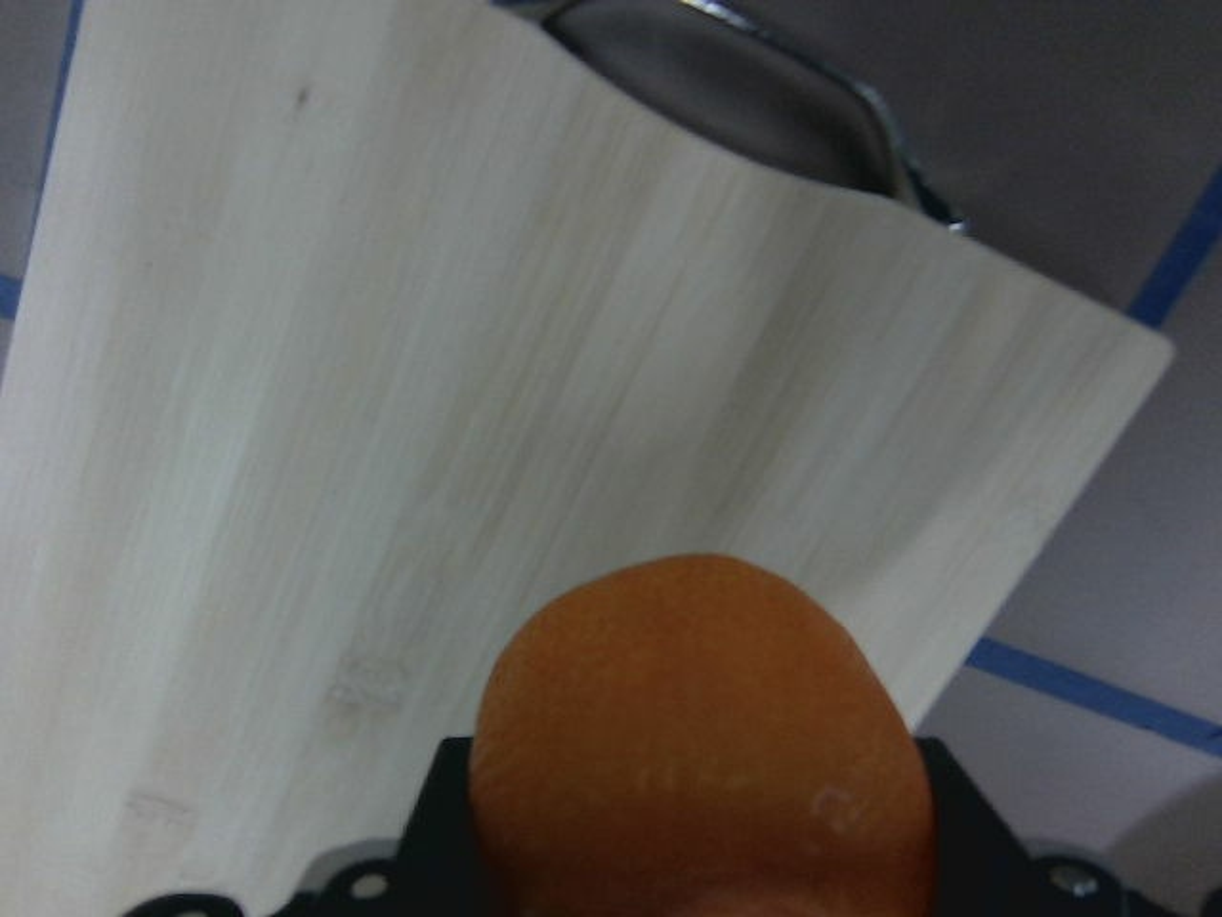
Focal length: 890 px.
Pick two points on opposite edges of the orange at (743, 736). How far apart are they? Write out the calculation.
Physical size ~ 6.6 cm
Endpoints: (474, 736), (911, 736)
Apparent size = 911 - 474 = 437 px
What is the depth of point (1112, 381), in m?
0.207
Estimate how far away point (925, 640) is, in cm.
23.1
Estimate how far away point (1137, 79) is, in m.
0.190
